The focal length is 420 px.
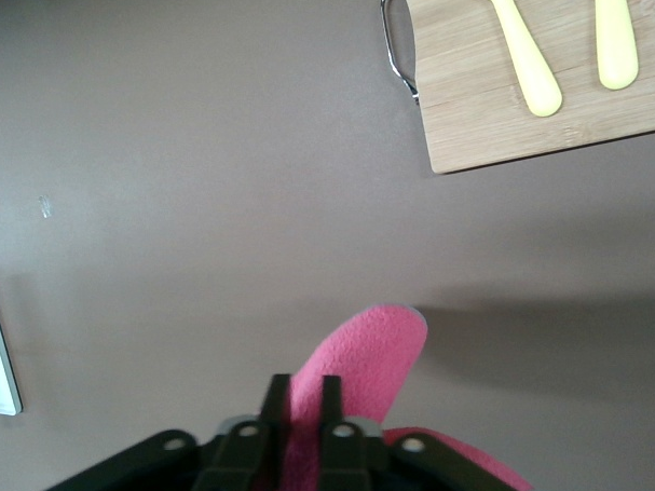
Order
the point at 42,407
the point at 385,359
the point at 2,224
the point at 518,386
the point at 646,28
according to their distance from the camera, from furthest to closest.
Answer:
the point at 42,407, the point at 2,224, the point at 518,386, the point at 646,28, the point at 385,359

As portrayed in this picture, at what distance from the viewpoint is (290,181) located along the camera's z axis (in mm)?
409

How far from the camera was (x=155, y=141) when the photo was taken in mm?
464

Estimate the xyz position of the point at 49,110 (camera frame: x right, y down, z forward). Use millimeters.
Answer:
(-344, -167, 520)

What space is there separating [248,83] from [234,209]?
4.96 inches

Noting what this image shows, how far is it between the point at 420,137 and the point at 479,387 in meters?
0.23

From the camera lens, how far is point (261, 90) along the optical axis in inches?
15.81

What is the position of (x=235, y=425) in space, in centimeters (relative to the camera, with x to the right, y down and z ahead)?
(-2.6, 5.2, 12.0)

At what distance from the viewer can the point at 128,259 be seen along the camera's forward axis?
51.5 centimetres

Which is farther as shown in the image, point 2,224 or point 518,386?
point 2,224

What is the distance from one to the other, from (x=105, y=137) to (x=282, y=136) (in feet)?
0.77

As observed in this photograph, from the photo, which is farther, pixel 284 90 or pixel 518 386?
pixel 284 90

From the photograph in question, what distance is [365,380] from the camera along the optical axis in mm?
167

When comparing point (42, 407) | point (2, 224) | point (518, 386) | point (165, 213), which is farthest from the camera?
point (42, 407)

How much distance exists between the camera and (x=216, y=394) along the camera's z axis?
501mm

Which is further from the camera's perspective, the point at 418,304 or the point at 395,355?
the point at 418,304

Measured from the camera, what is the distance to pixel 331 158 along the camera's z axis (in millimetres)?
387

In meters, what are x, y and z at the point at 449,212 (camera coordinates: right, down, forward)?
(0.104, -0.029, 0.355)

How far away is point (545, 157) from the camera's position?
0.32 meters

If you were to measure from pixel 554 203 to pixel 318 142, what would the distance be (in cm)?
20.7

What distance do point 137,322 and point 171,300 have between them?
69 millimetres

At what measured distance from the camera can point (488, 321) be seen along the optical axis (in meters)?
0.36

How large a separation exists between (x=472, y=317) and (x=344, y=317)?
0.12m
